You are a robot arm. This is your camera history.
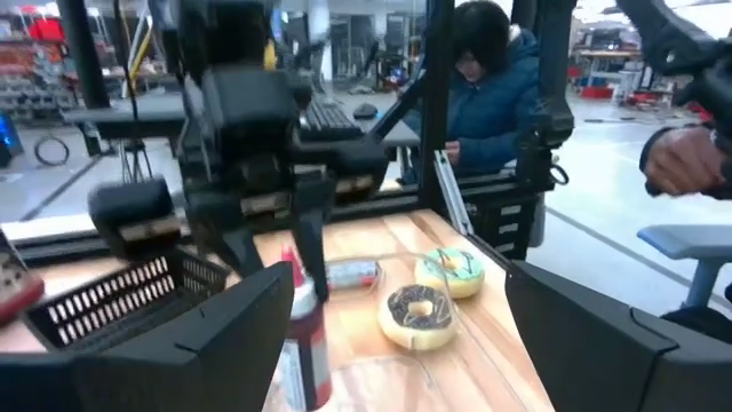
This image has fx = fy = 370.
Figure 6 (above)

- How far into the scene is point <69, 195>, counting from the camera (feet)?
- around 9.5 ft
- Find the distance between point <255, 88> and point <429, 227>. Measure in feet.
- around 1.4 ft
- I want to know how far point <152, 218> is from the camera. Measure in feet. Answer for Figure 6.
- around 0.7 ft
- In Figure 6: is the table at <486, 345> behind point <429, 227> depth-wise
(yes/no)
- no
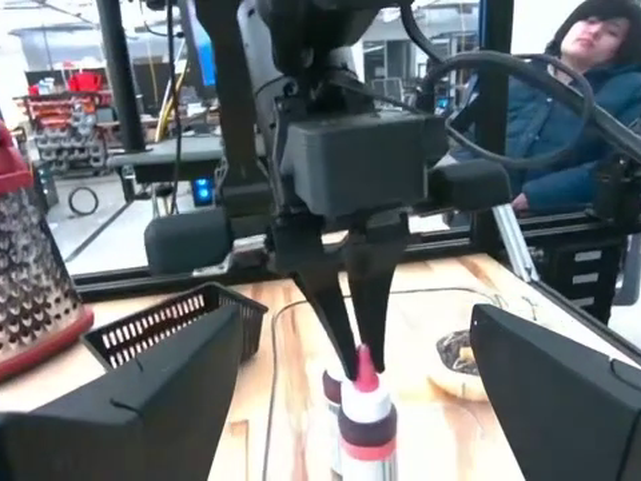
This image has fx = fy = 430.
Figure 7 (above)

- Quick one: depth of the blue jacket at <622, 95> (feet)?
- around 3.7 ft
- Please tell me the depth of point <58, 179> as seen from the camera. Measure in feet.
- around 15.3 ft
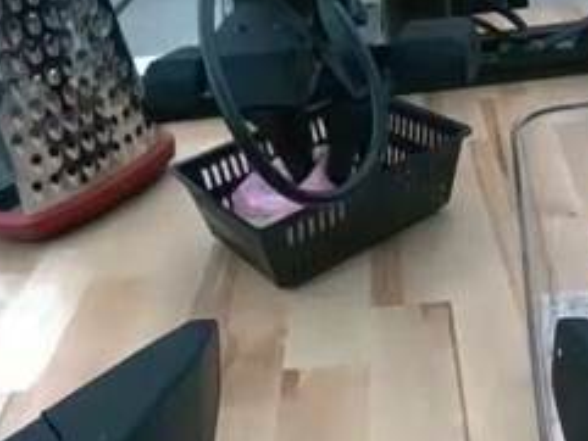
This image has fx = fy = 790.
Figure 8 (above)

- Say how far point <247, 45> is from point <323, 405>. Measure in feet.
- around 0.6 ft
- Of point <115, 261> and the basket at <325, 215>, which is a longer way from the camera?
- point <115, 261>
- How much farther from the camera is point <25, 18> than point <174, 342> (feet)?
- around 1.3 ft
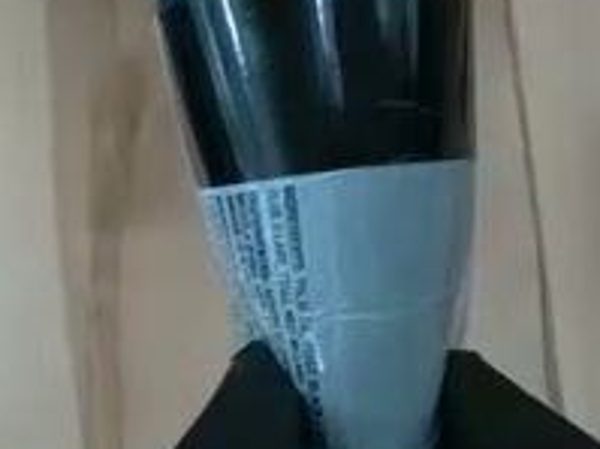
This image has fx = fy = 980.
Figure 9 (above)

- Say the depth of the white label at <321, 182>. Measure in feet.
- around 0.3 ft
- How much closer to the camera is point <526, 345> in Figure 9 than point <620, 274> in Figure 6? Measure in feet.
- 5.3 ft
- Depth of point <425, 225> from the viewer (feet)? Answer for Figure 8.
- around 1.6 ft
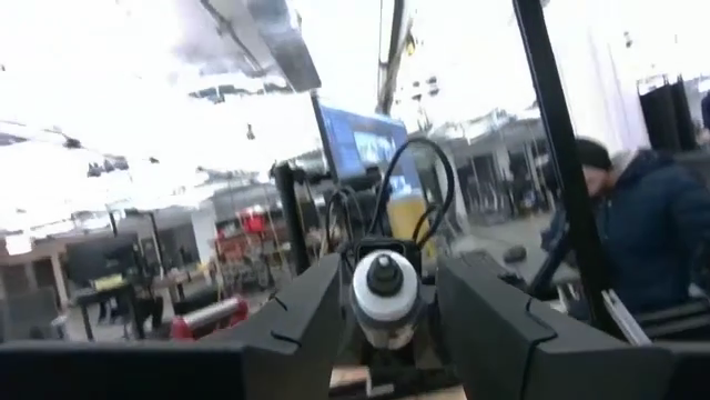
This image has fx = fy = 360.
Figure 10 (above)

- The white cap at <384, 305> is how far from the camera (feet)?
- around 0.5 ft
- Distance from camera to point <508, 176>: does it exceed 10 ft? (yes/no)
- yes
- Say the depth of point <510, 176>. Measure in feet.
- around 14.0 ft
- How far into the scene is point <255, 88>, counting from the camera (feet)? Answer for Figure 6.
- around 0.7 ft
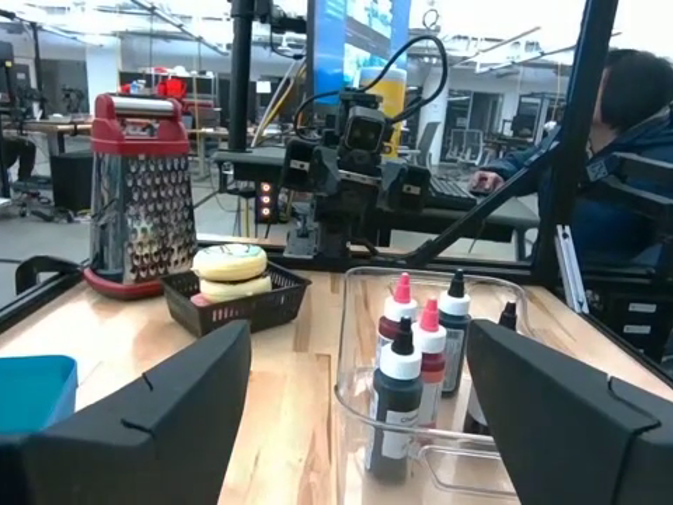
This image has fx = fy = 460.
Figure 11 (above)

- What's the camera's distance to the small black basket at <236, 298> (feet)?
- around 1.6 ft
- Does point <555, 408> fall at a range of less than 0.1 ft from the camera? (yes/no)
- no
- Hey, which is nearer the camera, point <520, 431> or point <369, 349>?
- point <520, 431>
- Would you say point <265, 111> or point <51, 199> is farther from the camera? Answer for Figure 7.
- point <51, 199>
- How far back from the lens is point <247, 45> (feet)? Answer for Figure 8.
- around 1.2 ft
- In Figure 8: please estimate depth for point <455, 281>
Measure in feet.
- around 1.4 ft
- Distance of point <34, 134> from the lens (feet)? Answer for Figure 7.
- around 14.8 ft
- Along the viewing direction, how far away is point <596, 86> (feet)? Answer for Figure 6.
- around 16.3 ft
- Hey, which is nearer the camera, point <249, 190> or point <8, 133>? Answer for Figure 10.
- point <8, 133>
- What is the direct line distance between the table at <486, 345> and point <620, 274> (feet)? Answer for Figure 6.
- around 6.3 ft
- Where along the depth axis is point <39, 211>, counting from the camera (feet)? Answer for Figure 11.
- around 13.3 ft
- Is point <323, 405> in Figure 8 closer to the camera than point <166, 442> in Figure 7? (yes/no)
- no
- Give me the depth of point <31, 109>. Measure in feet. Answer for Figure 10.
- around 11.4 ft
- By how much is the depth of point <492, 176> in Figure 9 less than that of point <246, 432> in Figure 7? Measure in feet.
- 0.3 ft
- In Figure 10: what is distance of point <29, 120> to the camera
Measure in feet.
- around 11.8 ft
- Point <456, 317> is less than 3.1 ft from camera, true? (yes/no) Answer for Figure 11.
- yes
